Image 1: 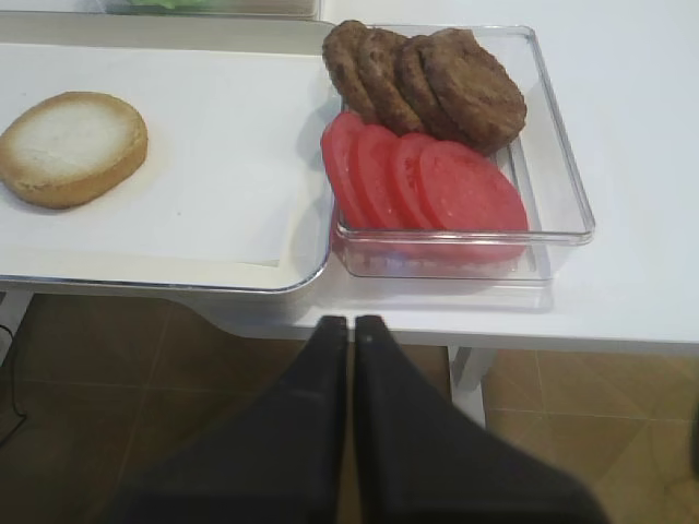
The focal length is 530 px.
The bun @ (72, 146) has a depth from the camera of 35 centimeters.
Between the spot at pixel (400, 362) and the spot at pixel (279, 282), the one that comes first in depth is the spot at pixel (400, 362).
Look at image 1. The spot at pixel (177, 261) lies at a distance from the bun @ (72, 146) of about 11 centimeters.
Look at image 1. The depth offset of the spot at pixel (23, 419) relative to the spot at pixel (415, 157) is 77 centimeters.
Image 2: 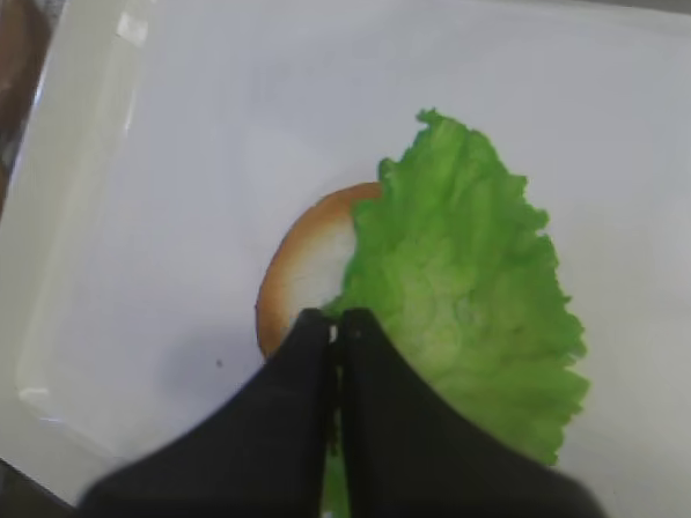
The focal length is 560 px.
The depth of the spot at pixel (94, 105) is 27 centimeters.
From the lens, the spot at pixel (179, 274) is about 25 centimeters away.
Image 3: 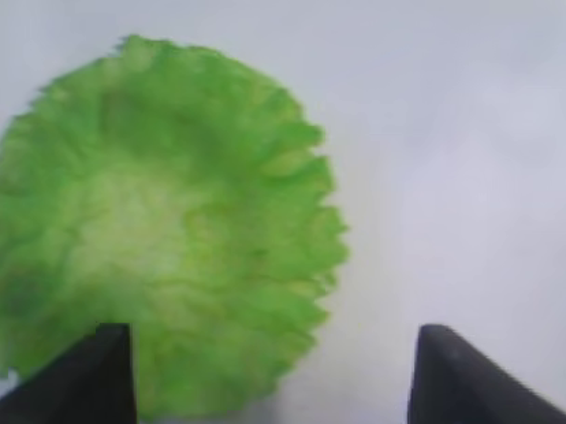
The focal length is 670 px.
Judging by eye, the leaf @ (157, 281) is 20 centimeters from the camera.
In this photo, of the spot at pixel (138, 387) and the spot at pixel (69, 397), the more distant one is the spot at pixel (138, 387).
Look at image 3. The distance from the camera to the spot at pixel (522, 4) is 21 centimeters.
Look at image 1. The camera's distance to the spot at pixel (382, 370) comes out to 9 centimeters.
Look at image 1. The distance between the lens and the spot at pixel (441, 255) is 29 centimeters.
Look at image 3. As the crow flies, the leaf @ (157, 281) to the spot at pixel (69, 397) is 11 centimeters.
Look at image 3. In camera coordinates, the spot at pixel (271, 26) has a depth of 22 centimeters.
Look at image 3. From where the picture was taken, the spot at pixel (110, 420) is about 11 centimeters away.
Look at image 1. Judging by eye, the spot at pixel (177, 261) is 32 centimeters from the camera.
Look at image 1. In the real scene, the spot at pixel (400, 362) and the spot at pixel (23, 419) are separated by 123 centimeters, point to point.
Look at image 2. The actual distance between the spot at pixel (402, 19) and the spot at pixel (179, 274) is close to 14 centimeters.
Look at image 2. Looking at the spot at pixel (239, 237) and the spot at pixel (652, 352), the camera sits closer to the spot at pixel (652, 352).
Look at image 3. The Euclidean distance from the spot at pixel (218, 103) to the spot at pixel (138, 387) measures 9 centimeters.
